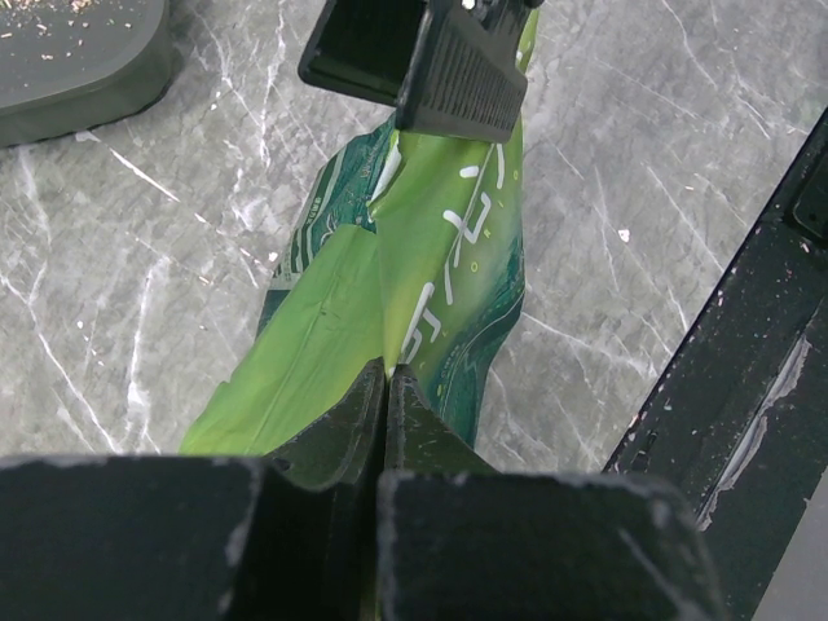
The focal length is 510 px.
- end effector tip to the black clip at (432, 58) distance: 9 centimeters
